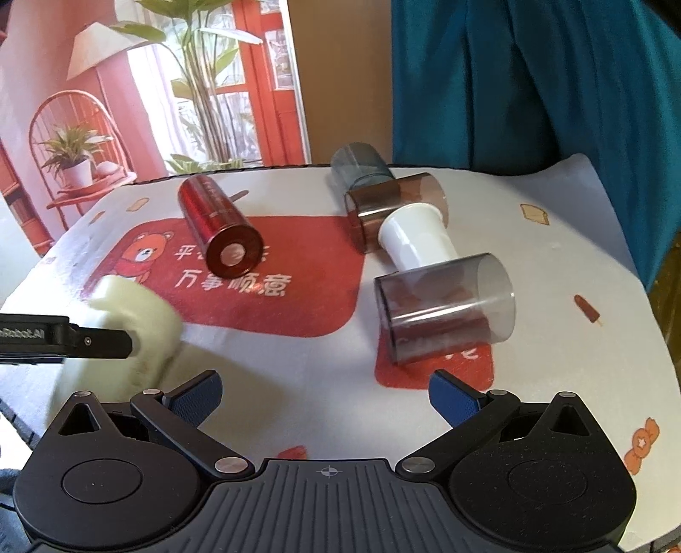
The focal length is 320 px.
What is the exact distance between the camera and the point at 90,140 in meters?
0.610

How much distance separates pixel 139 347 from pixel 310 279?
168 mm

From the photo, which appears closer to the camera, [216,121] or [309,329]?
[309,329]

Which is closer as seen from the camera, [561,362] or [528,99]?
[561,362]

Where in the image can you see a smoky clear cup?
(445, 309)

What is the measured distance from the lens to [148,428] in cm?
7.1

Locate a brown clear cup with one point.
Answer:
(372, 204)

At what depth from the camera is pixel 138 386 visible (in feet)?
0.640

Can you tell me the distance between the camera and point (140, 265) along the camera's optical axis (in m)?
0.355

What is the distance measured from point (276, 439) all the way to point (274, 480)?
16.6cm

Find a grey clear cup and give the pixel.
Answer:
[360,170]

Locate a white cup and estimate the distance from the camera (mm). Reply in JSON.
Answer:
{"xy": [415, 245], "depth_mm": 247}

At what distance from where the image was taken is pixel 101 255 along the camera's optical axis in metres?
0.388

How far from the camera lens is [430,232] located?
0.819ft

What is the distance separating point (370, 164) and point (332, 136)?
0.328 m

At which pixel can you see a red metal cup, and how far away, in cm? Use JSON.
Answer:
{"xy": [219, 228], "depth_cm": 27.7}

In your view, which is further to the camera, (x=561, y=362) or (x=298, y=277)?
(x=298, y=277)

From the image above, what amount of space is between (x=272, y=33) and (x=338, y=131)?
0.266m

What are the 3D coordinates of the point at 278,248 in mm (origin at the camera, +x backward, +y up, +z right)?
(-343, 53, -58)

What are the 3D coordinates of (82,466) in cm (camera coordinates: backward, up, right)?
(-4.4, -3.5, -5.1)

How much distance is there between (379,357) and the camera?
239 mm

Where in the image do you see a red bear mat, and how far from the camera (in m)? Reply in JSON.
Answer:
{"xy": [238, 281], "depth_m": 0.313}

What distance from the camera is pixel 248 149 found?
26.57 inches
